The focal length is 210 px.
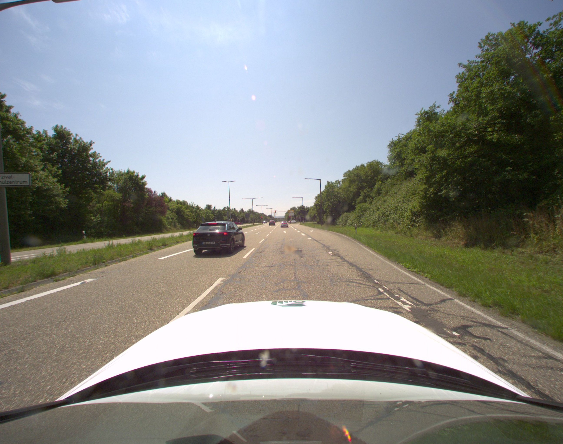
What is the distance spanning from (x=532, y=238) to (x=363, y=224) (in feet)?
69.4

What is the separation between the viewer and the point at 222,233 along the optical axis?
908 centimetres

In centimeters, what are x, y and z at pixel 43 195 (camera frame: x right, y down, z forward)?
(-2551, -263, 2220)

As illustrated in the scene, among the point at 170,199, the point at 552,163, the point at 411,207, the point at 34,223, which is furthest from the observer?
the point at 170,199

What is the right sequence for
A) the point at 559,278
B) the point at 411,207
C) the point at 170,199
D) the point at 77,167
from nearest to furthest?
the point at 559,278 < the point at 411,207 < the point at 77,167 < the point at 170,199

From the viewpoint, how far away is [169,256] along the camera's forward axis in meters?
9.51

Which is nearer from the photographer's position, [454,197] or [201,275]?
[201,275]

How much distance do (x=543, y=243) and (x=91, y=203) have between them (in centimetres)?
4528

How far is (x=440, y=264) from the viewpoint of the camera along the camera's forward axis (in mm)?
6131

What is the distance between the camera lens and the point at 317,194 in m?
69.7

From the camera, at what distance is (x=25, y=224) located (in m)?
19.7

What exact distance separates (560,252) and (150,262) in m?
14.0

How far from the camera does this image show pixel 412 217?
56.7 feet

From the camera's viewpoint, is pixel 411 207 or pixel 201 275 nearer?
pixel 201 275

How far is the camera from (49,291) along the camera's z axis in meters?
4.76

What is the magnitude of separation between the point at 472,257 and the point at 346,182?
41.1 meters

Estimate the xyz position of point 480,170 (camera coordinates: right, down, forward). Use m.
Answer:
(9.46, -2.39, 10.23)

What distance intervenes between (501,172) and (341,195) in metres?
37.2

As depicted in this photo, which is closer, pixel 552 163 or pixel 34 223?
pixel 552 163

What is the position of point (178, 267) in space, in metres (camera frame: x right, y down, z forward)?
(-3.55, 1.54, 7.00)

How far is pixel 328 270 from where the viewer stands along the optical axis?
6.21 metres

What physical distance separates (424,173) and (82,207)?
36.9 meters

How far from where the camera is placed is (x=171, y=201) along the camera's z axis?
5557 centimetres
